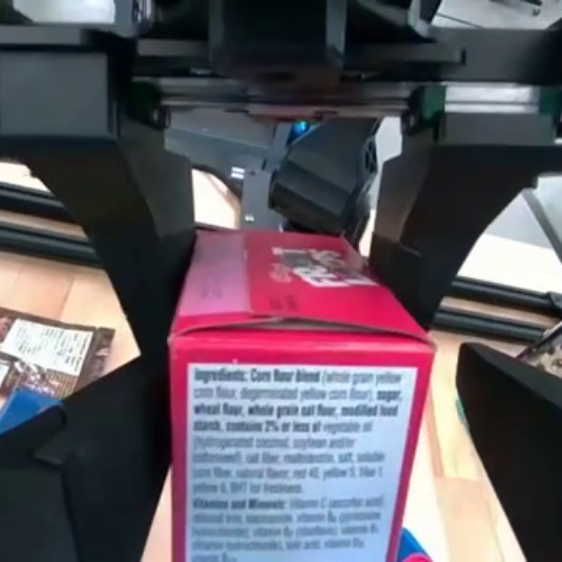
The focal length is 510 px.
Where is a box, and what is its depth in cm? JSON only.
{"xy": [302, 348], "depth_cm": 8.0}
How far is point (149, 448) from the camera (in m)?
0.08
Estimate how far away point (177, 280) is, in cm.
11.5
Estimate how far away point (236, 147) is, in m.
0.65
